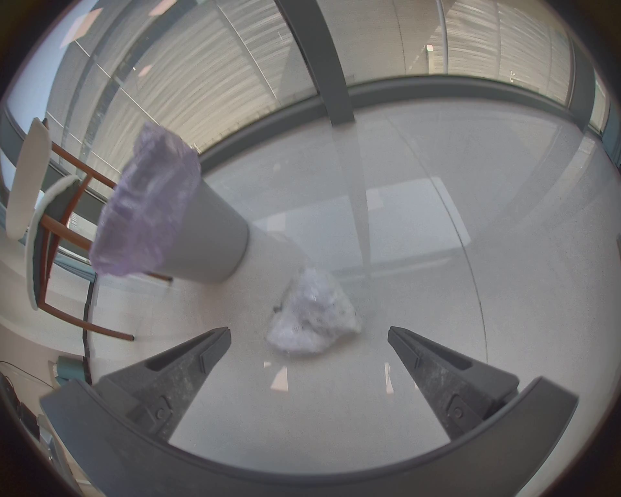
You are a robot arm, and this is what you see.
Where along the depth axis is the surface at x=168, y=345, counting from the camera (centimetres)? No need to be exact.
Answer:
30 cm
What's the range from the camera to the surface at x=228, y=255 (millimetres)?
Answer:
275 mm
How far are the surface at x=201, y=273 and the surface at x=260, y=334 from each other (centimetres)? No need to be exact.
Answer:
14 cm
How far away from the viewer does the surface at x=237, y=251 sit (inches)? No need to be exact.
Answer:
11 in
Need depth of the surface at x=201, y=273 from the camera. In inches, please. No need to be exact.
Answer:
10 in
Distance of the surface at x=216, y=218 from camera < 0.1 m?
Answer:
no
